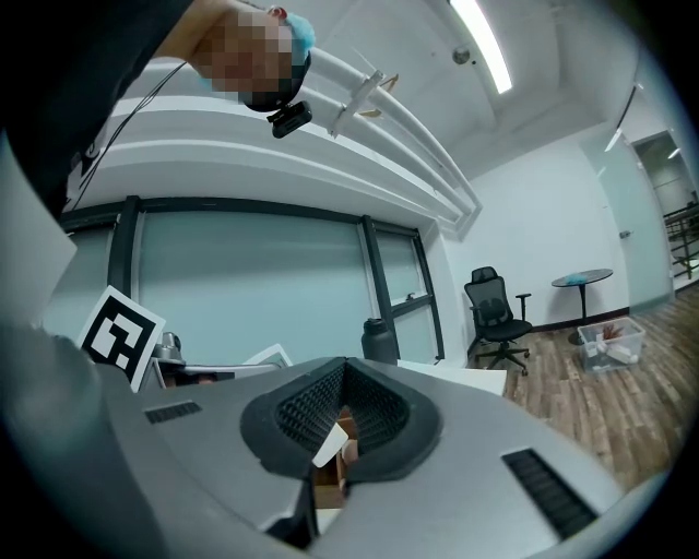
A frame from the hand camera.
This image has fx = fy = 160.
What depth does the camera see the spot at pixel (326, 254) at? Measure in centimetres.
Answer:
Depth: 122.2 centimetres.
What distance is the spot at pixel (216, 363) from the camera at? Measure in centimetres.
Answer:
Somewhere near 68.0 centimetres.
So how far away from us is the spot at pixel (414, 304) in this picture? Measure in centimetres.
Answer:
Roughly 163.4 centimetres.
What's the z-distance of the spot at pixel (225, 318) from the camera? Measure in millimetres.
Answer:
About 761 millimetres.
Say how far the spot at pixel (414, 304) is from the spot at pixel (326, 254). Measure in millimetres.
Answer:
~1050 millimetres
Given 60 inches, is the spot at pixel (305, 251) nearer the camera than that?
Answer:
Yes
